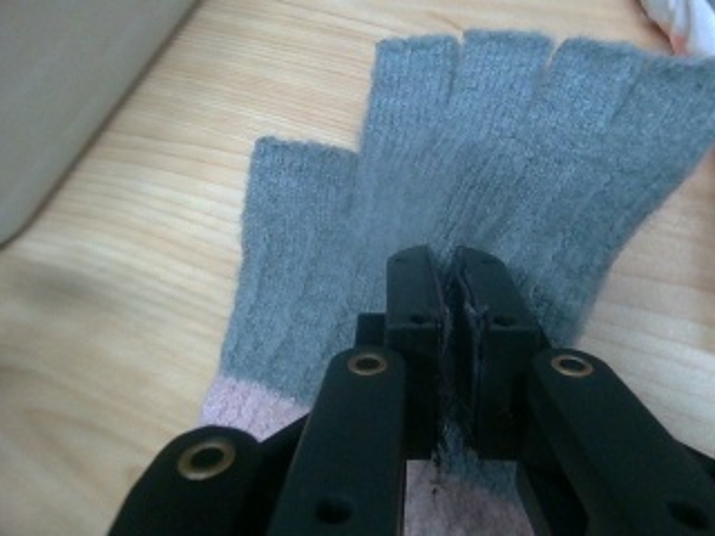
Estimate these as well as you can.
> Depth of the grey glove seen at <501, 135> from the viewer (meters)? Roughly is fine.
0.10 meters
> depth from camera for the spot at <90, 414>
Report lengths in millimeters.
178 millimeters
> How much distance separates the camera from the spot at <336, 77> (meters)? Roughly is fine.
0.22 meters
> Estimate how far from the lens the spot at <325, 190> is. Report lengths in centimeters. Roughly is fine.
12 centimeters
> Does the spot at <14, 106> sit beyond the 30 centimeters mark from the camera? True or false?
False
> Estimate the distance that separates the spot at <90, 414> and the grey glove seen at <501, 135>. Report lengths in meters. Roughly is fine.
0.17 meters
